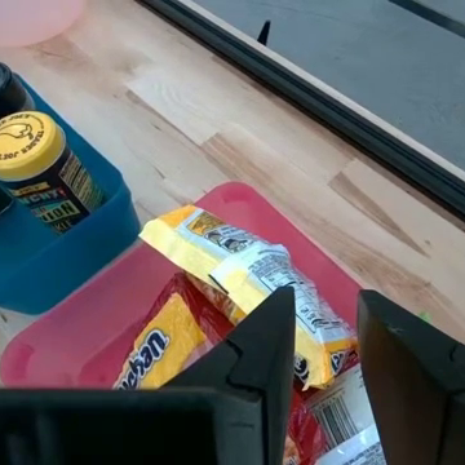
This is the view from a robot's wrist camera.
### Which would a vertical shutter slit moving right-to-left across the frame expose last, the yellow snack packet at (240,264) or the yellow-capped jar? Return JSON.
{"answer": "the yellow-capped jar"}

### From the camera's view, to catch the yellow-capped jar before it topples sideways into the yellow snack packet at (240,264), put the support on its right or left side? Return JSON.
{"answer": "right"}

